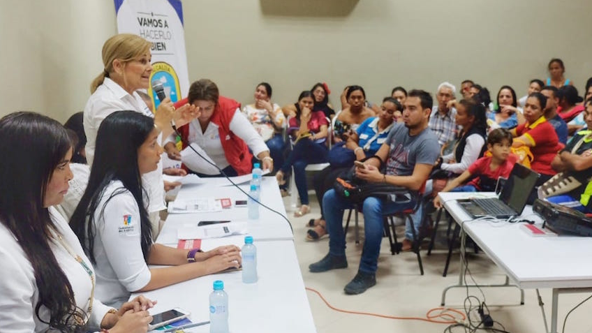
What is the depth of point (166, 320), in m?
1.732
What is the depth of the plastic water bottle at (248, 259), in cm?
202.9
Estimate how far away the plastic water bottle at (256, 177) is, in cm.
336.9
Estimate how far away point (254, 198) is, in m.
2.891
